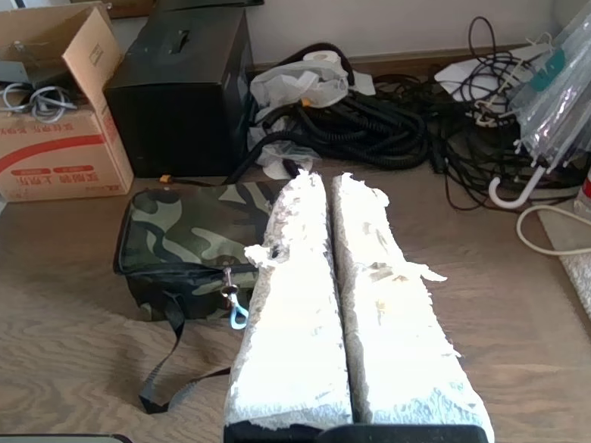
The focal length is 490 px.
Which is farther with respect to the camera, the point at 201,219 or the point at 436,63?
the point at 436,63

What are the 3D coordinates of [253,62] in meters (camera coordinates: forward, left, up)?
(1.390, 0.120, 0.453)

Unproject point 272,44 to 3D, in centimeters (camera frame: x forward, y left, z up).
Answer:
(135.7, 6.5, 49.3)

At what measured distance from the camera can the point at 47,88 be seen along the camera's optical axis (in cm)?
98.4

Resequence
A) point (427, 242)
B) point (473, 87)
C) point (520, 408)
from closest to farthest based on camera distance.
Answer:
point (520, 408)
point (427, 242)
point (473, 87)

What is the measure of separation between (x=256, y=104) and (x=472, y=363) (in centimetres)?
79.1

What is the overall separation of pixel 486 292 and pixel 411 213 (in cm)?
23.2

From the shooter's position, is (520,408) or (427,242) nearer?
(520,408)

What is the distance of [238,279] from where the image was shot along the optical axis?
76.9 cm

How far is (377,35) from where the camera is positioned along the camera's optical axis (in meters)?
1.349

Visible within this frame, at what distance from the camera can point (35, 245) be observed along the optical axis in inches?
41.76

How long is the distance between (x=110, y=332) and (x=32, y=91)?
1.798ft

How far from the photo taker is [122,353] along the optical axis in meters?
0.857

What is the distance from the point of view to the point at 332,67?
4.179 feet

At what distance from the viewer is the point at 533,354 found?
2.608ft

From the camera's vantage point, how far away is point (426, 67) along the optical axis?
4.560ft

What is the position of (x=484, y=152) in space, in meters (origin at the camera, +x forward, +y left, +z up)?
(1.144, -0.440, 0.160)

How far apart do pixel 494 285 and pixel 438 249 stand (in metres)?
0.124

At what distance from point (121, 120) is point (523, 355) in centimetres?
90.8

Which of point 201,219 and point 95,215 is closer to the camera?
point 201,219

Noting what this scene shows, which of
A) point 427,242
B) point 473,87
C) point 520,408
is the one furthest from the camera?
point 473,87

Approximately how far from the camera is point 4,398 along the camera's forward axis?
0.811 m

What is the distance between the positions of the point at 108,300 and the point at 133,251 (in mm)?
213
